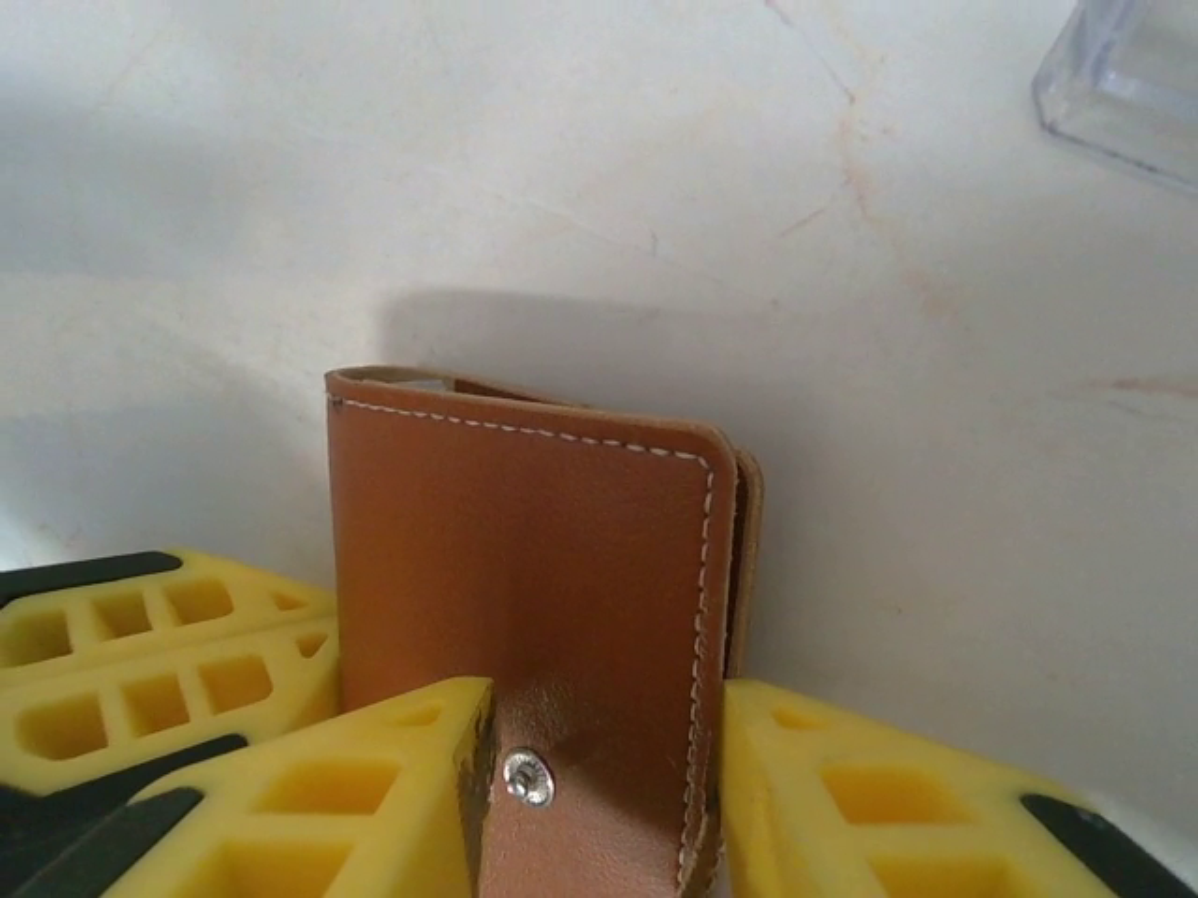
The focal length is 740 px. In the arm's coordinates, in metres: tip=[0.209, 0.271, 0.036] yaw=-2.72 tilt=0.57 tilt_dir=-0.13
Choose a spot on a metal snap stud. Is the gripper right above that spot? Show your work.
Metal snap stud: pixel (526, 775)
Spot straight below the gripper: (611, 706)
Gap right in the image ≈ -0.014 m
Gap up in the image ≈ -0.014 m
Image right, in the arm's axes = (cos(yaw), sin(yaw)) = (cos(-2.72), sin(-2.72)) = (-0.912, -0.409)
Image up, in the arm's axes = (-sin(yaw), cos(yaw)) = (0.409, -0.912)
Move = gap right * image right + gap up * image up = -0.014 * (-0.912, -0.409) + (-0.014) * (0.409, -0.912) = (0.007, 0.018) m
Goal = tip + move = (0.209, 0.271) + (0.007, 0.018) = (0.216, 0.289) m
Distance to move = sqrt(0.007^2 + 0.018^2) = 0.019 m
Lined up (within 0.02 m)? 0.019 < 0.02, so yes
